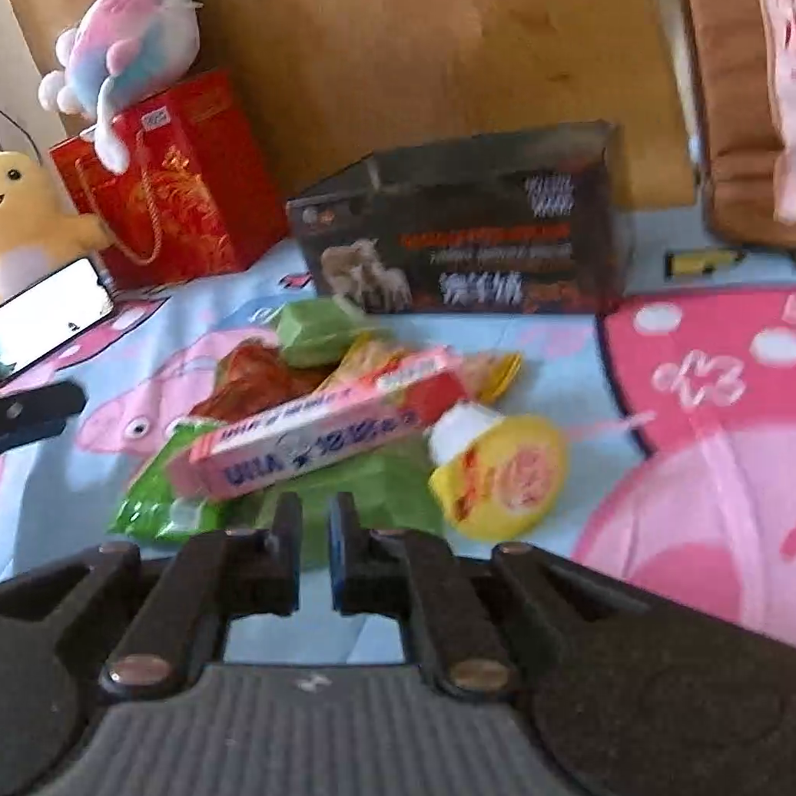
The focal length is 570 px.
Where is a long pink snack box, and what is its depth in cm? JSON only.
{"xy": [309, 433], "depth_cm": 20.5}
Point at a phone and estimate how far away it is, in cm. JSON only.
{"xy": [70, 301], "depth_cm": 53.9}
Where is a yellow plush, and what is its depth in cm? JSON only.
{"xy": [18, 229], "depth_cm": 51.5}
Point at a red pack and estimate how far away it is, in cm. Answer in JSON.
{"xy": [194, 208], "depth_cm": 51.9}
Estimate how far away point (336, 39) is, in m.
0.441
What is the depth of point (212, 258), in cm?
54.6
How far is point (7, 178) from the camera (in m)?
0.506
